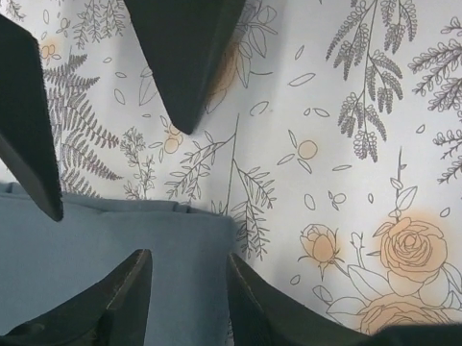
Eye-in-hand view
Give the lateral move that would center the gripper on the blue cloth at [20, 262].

Around 10 cm to the left.

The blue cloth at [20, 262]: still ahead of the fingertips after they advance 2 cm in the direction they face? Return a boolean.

True

